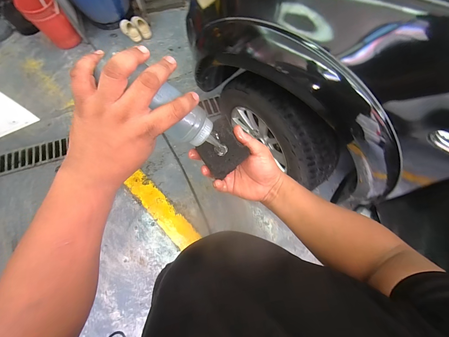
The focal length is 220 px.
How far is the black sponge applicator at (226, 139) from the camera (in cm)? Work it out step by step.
Opposite edges: (213, 123), (242, 162)
Physical span ~ 8.0 cm
Span in the image = sqrt((242 - 213)**2 + (162 - 123)**2) = 49 px
Distance from the camera = focal length * physical span / span in the image = 220 * 8.0 / 49 = 35.9 cm
